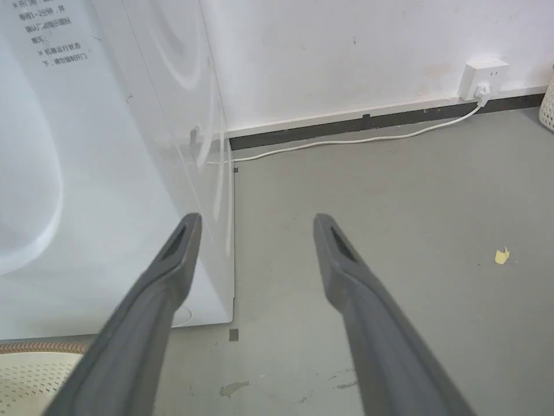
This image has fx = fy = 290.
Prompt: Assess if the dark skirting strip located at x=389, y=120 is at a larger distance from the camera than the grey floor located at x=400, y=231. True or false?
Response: True.

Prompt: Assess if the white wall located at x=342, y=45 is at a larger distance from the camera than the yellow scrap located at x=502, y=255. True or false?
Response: True.

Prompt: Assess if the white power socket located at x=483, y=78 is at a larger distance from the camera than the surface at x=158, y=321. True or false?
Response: True.

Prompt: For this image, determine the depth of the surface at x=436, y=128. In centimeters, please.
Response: 80.9 cm.

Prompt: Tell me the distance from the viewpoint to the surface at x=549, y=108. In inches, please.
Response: 30.2 in.

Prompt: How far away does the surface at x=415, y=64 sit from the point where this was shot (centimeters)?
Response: 71.7 cm.

